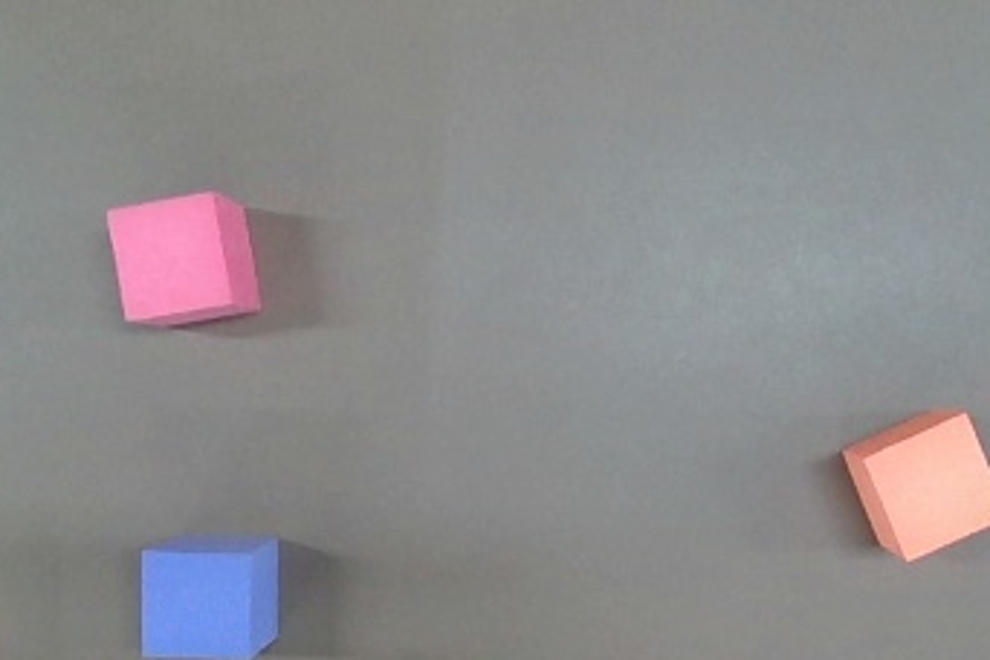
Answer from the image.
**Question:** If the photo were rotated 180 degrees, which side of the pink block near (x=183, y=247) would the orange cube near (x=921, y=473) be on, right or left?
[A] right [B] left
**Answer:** B

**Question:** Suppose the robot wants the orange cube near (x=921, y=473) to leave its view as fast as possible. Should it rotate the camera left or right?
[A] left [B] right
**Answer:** A

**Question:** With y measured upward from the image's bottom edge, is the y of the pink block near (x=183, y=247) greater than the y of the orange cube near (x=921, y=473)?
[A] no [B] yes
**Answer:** B

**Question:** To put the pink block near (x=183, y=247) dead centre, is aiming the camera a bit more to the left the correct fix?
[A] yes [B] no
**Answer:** A

